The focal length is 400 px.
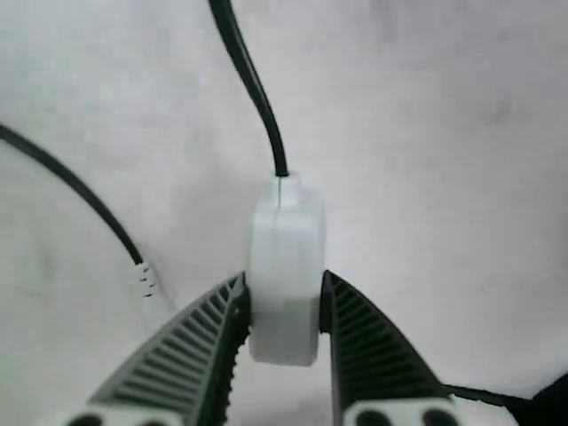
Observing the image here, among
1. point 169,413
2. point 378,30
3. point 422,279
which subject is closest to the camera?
point 169,413

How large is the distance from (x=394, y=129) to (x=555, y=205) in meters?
0.07

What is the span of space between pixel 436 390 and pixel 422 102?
9.9cm

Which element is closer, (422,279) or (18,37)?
(18,37)

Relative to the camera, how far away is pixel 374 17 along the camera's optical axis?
132 mm

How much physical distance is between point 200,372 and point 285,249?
4.1 centimetres

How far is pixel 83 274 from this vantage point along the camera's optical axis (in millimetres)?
175

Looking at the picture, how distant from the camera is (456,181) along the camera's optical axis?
154mm

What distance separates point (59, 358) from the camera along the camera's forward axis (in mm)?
194

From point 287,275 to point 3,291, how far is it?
0.466ft

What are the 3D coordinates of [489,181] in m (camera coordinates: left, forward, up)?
(-0.079, 0.154, 0.012)

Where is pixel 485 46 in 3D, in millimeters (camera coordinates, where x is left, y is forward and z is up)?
(-68, 135, 56)

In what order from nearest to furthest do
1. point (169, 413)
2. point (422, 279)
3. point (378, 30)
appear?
point (169, 413) → point (378, 30) → point (422, 279)

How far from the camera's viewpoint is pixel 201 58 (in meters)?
0.14

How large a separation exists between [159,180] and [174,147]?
1.5cm

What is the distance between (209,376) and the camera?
3.42 inches

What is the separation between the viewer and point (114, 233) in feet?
0.55

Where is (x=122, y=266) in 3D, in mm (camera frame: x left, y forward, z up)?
(69, 172, -23)

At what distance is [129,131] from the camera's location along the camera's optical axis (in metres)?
0.15

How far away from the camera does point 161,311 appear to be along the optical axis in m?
0.18

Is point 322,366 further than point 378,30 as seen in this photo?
Yes

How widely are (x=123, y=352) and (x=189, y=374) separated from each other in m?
0.12

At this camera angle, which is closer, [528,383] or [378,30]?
[378,30]
